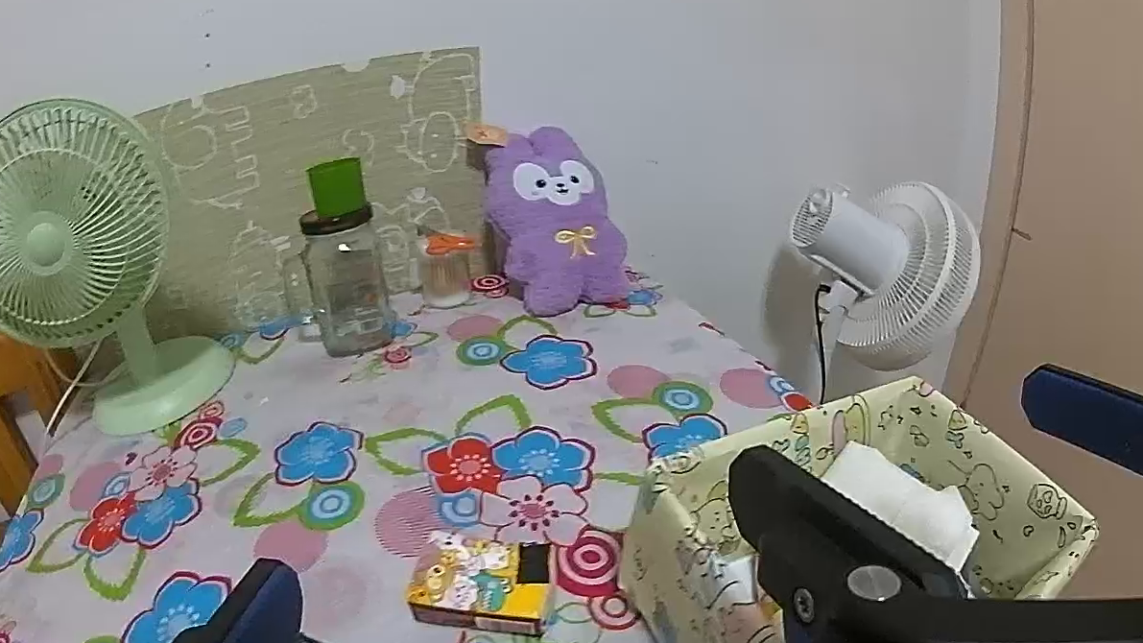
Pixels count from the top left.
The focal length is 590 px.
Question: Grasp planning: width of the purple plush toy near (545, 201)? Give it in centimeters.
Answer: 11.6 cm.

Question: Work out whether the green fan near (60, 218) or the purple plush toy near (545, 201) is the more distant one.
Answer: The purple plush toy.

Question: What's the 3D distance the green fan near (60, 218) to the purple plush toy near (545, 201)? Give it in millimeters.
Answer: 464 mm.

